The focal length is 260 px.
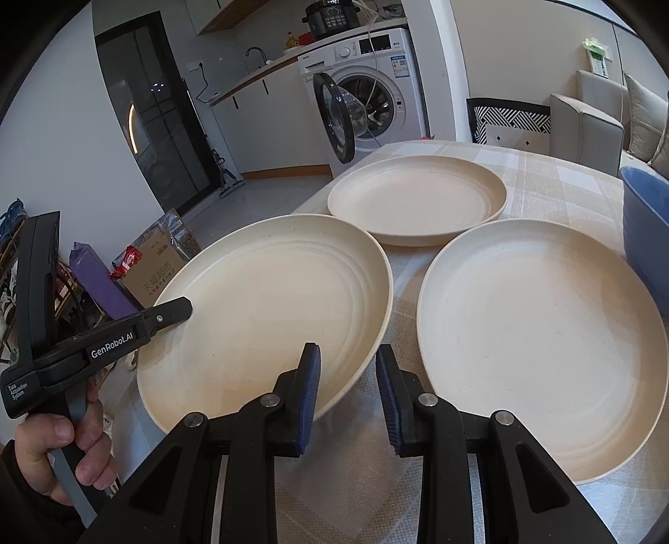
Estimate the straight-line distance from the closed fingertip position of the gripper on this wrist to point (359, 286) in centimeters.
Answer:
5.7

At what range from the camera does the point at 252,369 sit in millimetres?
151

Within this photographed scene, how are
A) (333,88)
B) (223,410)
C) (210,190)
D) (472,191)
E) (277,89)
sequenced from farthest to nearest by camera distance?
(210,190) → (277,89) → (333,88) → (472,191) → (223,410)

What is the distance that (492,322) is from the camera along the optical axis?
5.59 inches

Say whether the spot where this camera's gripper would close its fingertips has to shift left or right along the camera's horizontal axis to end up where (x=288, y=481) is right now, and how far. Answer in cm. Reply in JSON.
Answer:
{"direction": "left", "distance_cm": 3.3}

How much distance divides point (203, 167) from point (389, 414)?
242.1cm

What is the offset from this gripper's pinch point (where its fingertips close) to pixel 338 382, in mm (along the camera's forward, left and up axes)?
(1, 5, -13)

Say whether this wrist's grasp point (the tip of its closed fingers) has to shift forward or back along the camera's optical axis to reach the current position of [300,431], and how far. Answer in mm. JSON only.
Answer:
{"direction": "back", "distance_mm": 61}

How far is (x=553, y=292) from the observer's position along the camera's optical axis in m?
0.140

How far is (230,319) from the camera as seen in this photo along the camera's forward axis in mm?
185

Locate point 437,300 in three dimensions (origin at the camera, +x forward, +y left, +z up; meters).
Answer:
(0.153, -0.056, -0.007)

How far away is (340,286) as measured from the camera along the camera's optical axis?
0.180m

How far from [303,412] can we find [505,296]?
0.488ft

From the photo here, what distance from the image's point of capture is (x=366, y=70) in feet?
2.770

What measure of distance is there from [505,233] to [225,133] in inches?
94.81

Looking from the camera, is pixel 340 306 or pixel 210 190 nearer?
pixel 340 306

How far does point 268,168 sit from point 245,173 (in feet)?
1.187

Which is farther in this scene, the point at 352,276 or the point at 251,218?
the point at 251,218

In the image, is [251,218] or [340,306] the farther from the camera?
[251,218]

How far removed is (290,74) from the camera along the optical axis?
3.599ft

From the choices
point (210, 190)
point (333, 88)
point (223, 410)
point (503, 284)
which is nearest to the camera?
point (223, 410)

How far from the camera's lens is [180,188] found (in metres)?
1.727

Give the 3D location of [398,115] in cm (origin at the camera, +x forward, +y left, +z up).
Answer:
(97.3, -23.8, 80.3)

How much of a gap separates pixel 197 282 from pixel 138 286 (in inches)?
41.34

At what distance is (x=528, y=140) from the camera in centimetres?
104.7

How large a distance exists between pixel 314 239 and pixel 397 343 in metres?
0.112

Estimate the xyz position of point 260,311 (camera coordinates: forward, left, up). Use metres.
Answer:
(0.184, 0.065, -0.017)
